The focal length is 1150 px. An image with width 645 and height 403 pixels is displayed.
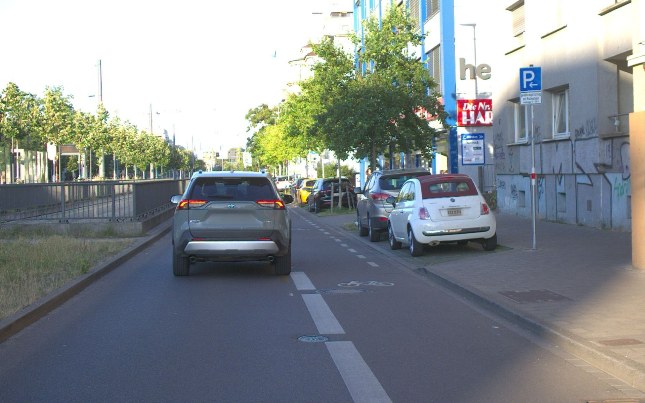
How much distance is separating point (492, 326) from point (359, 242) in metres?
14.7

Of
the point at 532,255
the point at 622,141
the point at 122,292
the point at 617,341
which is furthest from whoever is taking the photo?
the point at 622,141

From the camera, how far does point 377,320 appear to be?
12.3 m

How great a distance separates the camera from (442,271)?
56.1 feet

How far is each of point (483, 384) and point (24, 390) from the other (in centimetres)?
336

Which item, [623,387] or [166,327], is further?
[166,327]

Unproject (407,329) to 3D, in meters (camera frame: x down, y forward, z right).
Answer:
(1.31, 11.54, 0.88)

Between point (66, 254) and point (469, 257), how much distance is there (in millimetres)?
7225

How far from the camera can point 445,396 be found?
8043 millimetres

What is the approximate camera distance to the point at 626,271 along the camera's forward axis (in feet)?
52.3

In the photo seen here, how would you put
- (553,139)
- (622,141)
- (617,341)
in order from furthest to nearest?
(553,139) > (622,141) > (617,341)

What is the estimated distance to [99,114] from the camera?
68965 mm

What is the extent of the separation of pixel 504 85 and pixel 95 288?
898 inches

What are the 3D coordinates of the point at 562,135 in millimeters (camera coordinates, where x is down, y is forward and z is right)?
(-1619, 30453, 6397)

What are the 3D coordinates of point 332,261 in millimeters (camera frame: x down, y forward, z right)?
(1160, 21101, 226)

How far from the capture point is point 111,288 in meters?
15.9

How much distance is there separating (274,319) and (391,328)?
1.43 m

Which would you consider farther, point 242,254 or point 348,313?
point 242,254

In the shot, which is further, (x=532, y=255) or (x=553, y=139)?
(x=553, y=139)

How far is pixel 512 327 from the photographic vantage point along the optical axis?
1165cm

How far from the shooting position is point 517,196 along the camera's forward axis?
3531 centimetres

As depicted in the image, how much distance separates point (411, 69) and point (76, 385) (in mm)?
25622

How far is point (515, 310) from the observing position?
1226 cm
